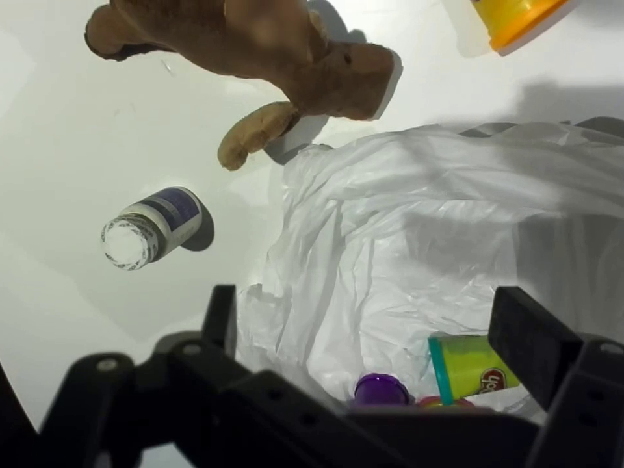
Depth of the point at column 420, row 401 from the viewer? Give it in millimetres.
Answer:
399
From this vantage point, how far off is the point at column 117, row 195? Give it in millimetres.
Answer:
418
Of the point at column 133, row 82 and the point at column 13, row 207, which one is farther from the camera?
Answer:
point at column 13, row 207
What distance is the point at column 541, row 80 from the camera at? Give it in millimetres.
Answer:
316
